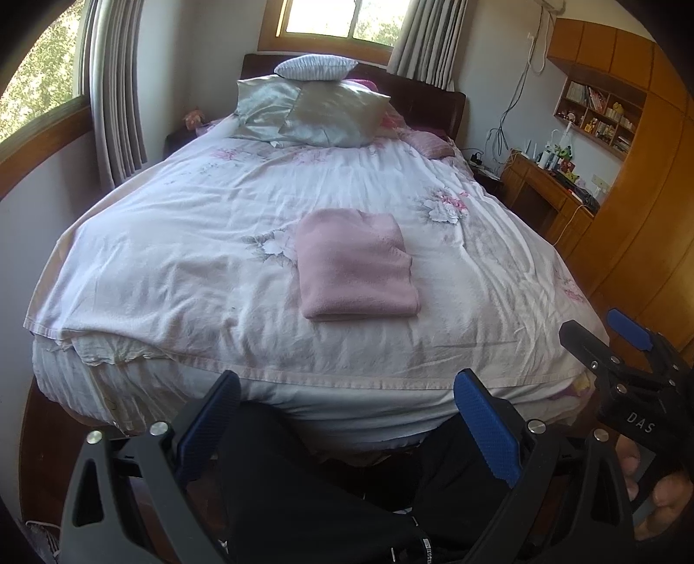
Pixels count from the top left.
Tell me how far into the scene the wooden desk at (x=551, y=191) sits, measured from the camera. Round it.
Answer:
The wooden desk at (x=551, y=191) sits about 161 cm away.
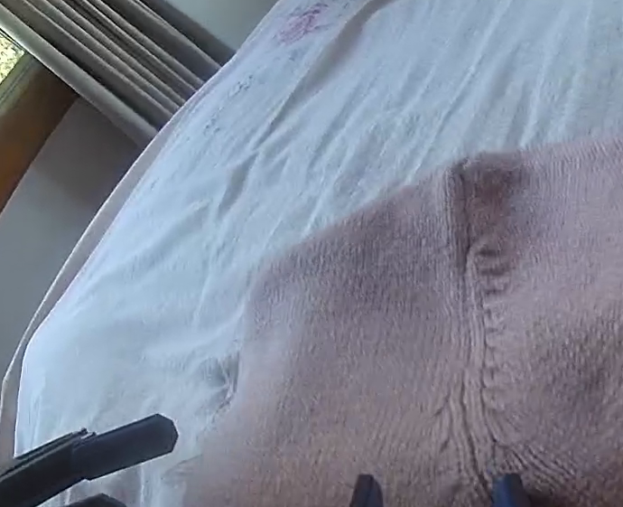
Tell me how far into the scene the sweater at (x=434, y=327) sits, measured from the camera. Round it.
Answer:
The sweater at (x=434, y=327) sits about 17 cm away.
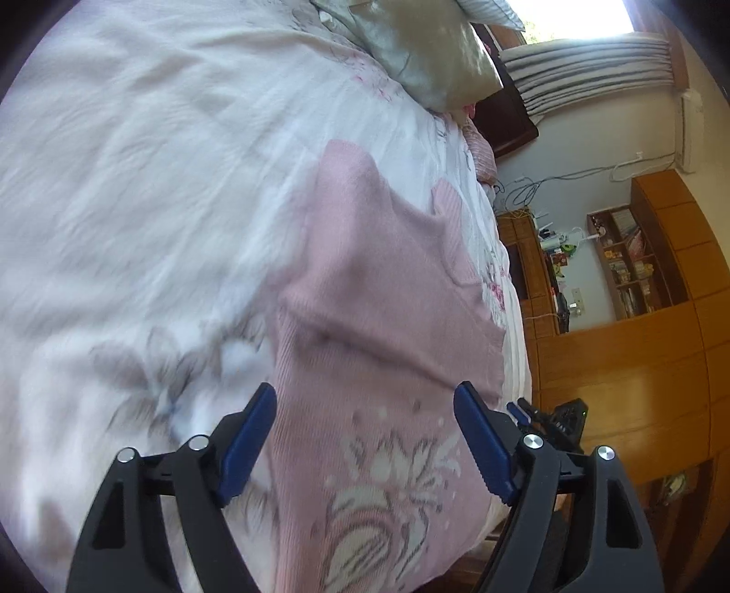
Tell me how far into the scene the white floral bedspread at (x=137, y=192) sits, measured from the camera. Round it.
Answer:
The white floral bedspread at (x=137, y=192) sits about 10 cm away.
